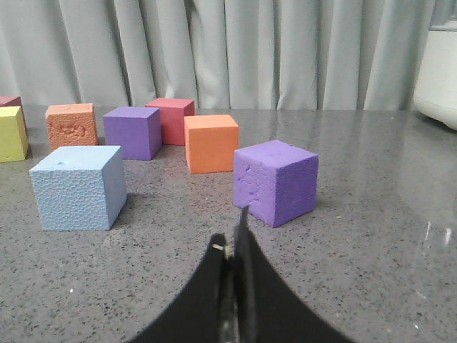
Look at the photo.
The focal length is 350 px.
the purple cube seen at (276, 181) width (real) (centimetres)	7.8
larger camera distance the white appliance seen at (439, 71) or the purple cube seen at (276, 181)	white appliance
